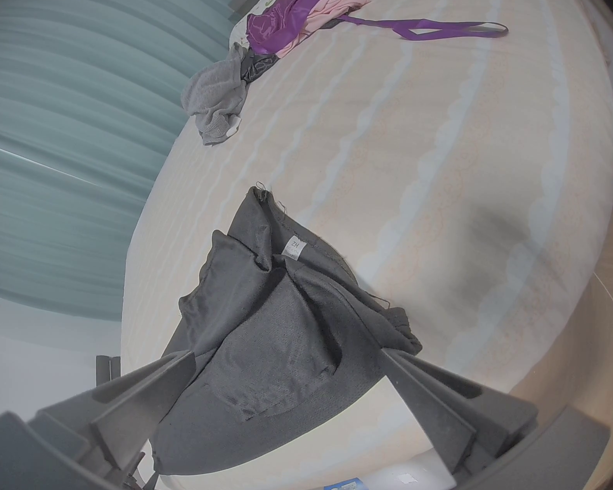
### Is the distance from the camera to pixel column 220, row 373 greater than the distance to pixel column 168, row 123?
nope

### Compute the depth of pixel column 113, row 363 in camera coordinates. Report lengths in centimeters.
129.5

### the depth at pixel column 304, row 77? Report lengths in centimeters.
25.9

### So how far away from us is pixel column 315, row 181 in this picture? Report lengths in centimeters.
18.7

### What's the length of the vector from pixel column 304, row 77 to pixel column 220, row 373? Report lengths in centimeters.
40.8

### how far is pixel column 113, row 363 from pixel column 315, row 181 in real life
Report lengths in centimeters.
260.0

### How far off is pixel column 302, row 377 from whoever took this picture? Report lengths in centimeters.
12.2

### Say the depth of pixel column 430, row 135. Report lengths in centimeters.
13.0

